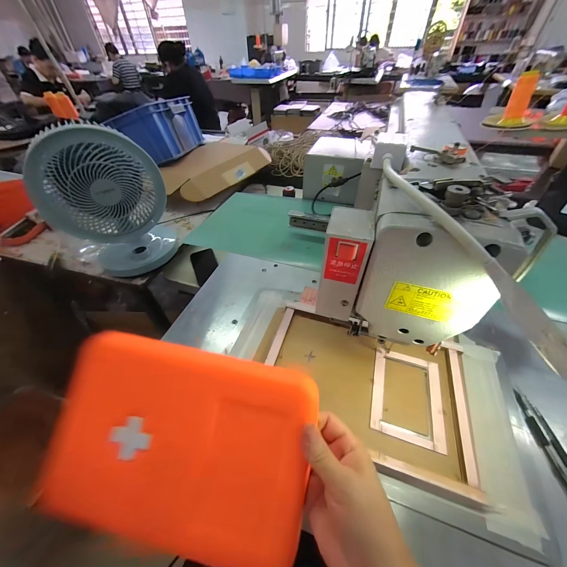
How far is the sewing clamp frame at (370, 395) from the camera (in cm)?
36.7
